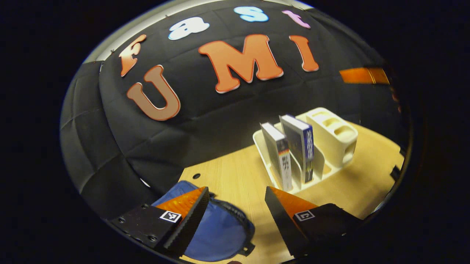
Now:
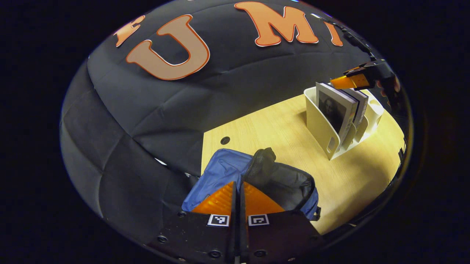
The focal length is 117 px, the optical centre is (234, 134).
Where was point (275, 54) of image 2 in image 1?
[236, 98]
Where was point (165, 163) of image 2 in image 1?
[149, 185]
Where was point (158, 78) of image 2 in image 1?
[148, 117]
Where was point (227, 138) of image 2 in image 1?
[198, 175]
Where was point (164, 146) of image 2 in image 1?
[149, 172]
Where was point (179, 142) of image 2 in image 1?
[162, 171]
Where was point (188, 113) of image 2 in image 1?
[169, 149]
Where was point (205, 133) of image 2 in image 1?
[184, 169]
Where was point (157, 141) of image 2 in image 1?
[144, 166]
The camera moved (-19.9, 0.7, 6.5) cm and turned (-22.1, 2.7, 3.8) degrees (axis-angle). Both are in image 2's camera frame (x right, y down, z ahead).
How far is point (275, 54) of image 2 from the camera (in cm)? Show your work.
Same point in image 1: (236, 98)
Lens distortion: too large to triangulate
Depth by eye ≈ 35.9 cm
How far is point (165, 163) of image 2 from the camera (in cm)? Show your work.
Same point in image 1: (149, 185)
Lens distortion: too large to triangulate
Depth by eye ≈ 67.5 cm
